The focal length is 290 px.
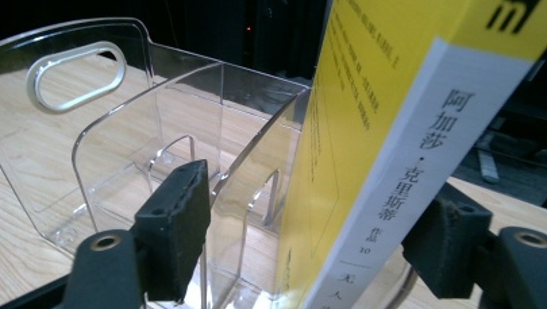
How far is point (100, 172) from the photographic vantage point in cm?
16.4

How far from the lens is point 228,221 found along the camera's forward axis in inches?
5.97

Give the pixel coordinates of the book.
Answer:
(382,131)

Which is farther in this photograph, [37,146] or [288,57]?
[288,57]

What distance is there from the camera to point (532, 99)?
1301mm

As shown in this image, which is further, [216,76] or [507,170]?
[507,170]

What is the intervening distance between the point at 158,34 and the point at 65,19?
1.170ft

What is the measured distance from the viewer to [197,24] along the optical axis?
4.471 ft

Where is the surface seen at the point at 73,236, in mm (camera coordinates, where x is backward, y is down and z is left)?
(-235, 67, 162)

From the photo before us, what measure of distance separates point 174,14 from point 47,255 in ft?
4.375

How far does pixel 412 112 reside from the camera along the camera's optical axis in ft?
0.173

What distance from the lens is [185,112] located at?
22.8cm

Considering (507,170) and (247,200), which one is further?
(507,170)

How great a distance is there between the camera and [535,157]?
5.231 feet

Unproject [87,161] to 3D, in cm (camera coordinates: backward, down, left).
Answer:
(-15.2, 0.4, 9.8)

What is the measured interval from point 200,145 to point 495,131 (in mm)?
1932

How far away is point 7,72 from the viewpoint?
0.559 ft

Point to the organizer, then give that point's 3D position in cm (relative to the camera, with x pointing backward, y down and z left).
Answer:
(141, 143), at (-19.1, -0.7, 8.6)

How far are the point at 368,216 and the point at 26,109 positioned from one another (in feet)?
0.724
